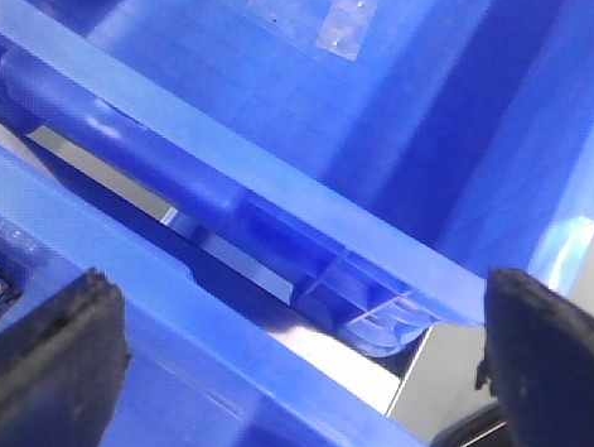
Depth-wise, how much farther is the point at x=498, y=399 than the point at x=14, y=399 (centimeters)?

3.5

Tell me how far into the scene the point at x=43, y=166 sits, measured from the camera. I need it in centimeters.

35.9

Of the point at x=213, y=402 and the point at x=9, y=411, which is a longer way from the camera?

point at x=213, y=402

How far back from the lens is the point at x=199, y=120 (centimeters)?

21.9

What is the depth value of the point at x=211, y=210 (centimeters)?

23.5

